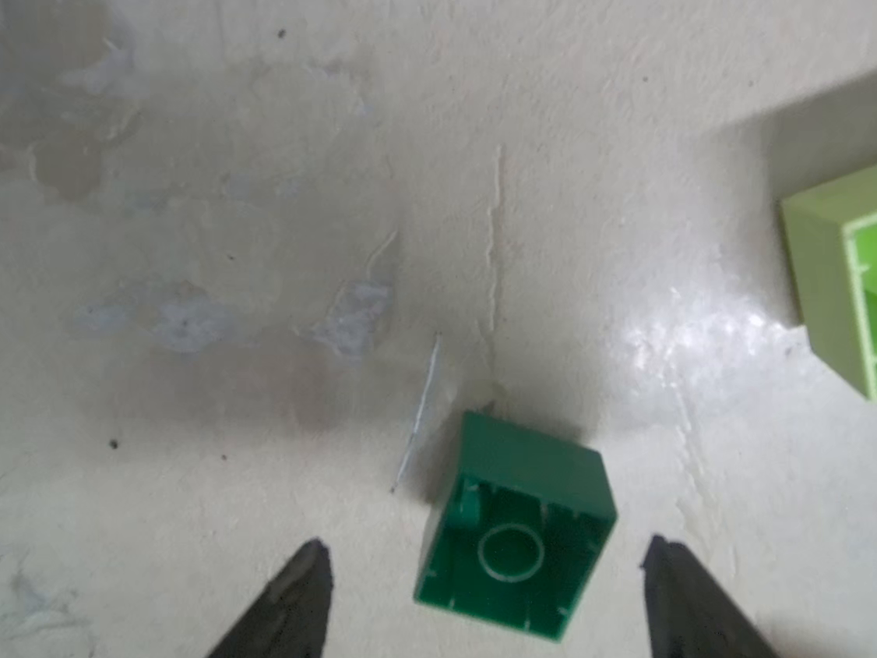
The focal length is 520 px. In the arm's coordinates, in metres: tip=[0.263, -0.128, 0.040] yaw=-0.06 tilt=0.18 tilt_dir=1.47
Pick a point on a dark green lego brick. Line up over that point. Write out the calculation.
Dark green lego brick: pixel (531, 511)
Where the gripper would land: (499, 547)
Error right in the image ≈ 0.007 m
Error up in the image ≈ 0.006 m
Image right, in the arm's axes = (cos(yaw), sin(yaw)) = (cos(-0.06), sin(-0.06)) = (0.998, -0.060)
Image up, in the arm's axes = (-sin(yaw), cos(yaw)) = (0.060, 0.998)
Move = error right × image right + error up × image up = 0.007 × (0.998, -0.060) + 0.006 × (0.060, 0.998) = (0.007, 0.006) m
New position = tip + move = (0.263, -0.128) + (0.007, 0.006) = (0.270, -0.122) m
Length of the move = √(0.007² + 0.006²) = 0.009 m
Already lined up (within 0.02 m)? 0.009 < 0.02, so yes
